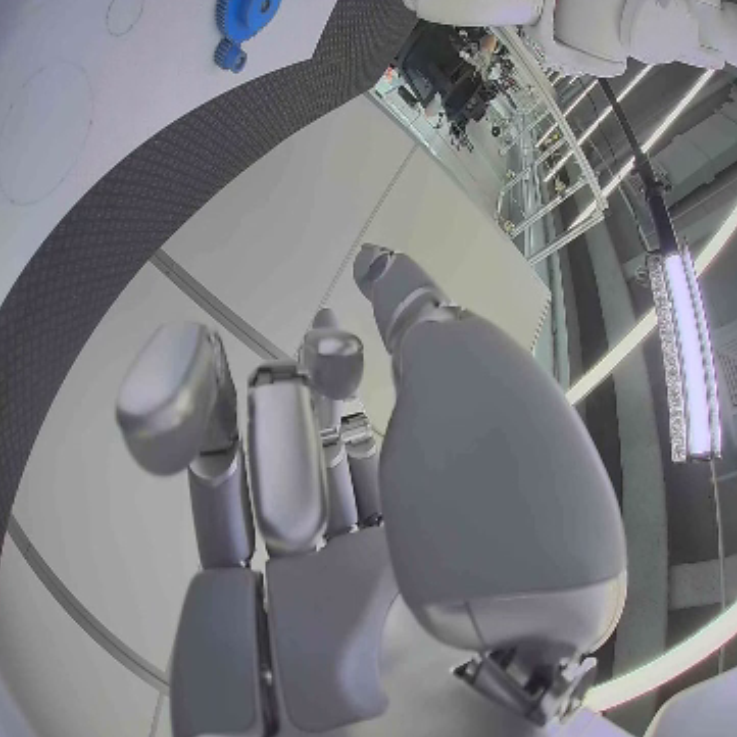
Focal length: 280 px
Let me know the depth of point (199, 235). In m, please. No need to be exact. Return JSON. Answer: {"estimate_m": 1.00}
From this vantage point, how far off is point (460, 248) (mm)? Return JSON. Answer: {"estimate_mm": 1184}
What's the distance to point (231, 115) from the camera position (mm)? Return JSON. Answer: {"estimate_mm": 223}
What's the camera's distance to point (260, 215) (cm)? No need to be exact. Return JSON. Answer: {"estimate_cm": 105}
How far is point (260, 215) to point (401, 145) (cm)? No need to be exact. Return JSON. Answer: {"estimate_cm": 68}
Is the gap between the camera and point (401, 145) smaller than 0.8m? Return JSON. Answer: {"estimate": false}
